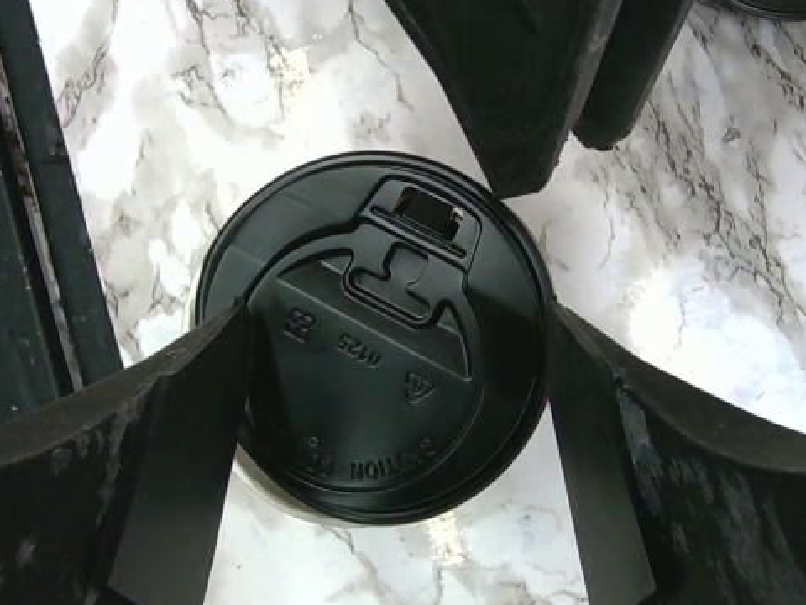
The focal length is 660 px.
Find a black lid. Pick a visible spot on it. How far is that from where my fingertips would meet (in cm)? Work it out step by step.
Where the fingertips would meet: pixel (395, 326), depth ≈ 14.9 cm
Black lid: pixel (397, 293), depth ≈ 15.2 cm
Forward = object depth − fingertip depth = 15.2 − 14.9 = 0.3 cm
Right of the fingertips ≈ 0.0 cm
Down from the fingertips ≈ -0.7 cm
Distance = √(forward² + right² + down²) = √(0.3² + 0.0² + (-0.7)²) = 0.8 cm
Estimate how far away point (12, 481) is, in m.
0.063
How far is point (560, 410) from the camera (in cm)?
13.1
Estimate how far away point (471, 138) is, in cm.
13.5
